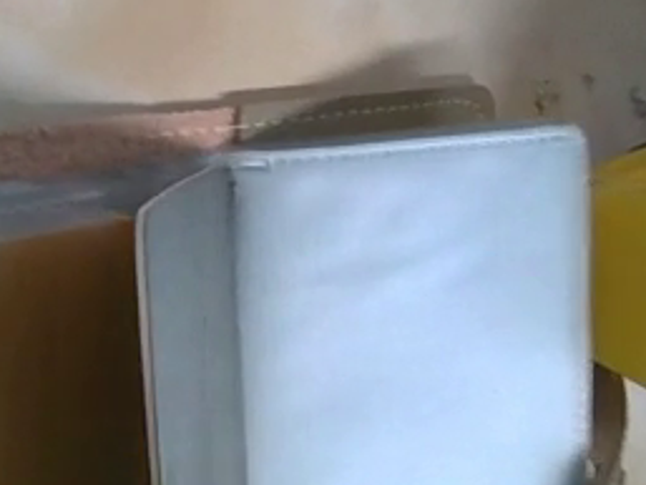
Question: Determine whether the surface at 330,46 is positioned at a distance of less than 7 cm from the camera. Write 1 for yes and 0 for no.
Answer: 0

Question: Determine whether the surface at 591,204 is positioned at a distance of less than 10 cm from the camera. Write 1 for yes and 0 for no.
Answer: 0

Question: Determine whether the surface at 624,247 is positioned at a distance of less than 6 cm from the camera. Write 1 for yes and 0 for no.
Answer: 0

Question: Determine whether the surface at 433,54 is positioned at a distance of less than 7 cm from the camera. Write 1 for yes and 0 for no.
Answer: 0

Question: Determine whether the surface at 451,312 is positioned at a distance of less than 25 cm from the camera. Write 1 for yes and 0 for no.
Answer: 1

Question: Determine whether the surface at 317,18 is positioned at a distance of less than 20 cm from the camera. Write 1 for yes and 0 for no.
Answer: 1

